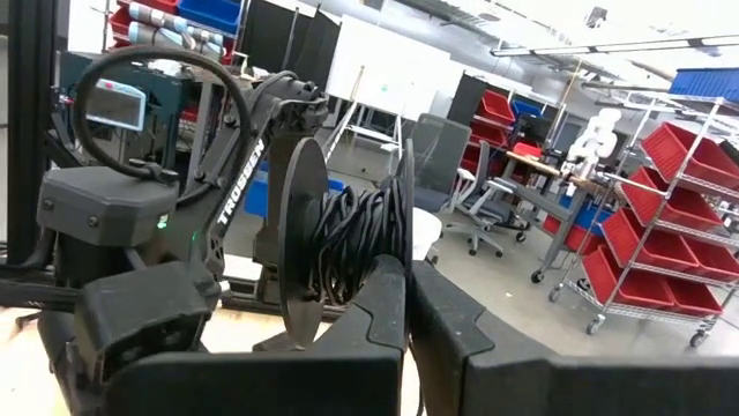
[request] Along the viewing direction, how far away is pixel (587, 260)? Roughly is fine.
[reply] 2.9 m
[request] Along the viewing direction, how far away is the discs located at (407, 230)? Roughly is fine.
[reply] 0.1 m
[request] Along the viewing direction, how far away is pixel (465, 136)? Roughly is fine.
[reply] 2.9 m
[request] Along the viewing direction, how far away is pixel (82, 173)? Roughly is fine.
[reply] 0.2 m
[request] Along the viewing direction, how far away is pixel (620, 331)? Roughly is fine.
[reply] 2.9 m
